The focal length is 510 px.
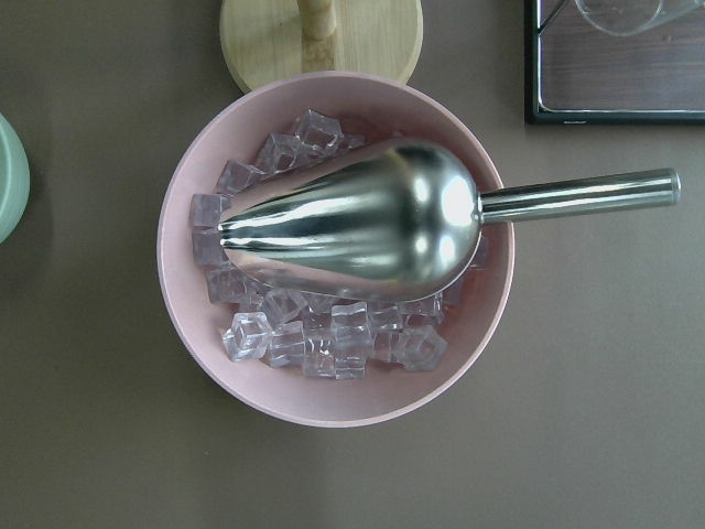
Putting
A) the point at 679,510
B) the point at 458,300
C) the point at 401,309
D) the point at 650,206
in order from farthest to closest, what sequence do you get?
the point at 679,510, the point at 458,300, the point at 401,309, the point at 650,206

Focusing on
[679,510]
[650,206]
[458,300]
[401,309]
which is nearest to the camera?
[650,206]

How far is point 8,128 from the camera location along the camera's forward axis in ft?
1.100

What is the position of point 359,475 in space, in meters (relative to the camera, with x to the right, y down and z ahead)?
(0.004, 0.158, 0.377)

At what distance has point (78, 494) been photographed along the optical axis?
0.378 m

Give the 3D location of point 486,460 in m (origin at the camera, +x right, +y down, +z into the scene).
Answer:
(0.098, 0.146, 0.377)

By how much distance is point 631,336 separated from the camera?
1.241 feet

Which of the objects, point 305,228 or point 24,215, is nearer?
point 305,228

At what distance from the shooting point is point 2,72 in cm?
38.5

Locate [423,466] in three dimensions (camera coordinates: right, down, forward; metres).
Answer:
(0.052, 0.151, 0.377)

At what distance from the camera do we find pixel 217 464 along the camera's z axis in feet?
1.240

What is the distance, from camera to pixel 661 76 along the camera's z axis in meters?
0.377

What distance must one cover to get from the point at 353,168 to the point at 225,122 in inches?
3.07

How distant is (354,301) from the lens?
320mm

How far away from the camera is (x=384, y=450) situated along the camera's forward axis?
1.240 feet

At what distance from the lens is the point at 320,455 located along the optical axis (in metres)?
0.378

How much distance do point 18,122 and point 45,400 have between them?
210 millimetres

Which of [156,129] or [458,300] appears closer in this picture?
[458,300]

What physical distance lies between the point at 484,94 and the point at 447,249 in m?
0.171

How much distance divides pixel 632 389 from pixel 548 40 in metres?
0.267

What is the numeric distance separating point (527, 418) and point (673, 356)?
4.66 inches

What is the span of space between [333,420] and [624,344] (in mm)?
234
